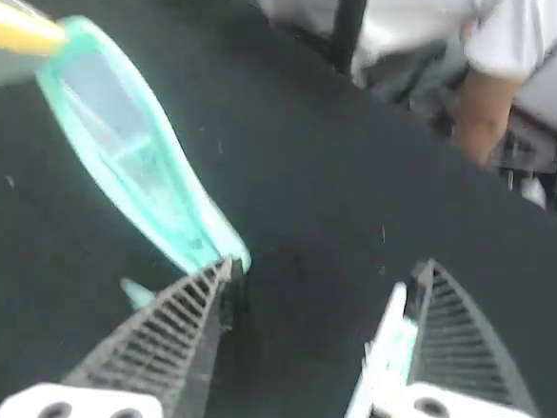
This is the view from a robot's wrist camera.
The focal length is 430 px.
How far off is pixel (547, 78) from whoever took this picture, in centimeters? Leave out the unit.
138.9
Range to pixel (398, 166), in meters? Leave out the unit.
0.451
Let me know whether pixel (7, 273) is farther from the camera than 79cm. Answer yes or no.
No.
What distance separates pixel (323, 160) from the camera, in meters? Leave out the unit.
0.433
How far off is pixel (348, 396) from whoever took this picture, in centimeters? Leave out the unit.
33.1
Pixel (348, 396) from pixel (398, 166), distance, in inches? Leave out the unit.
9.2
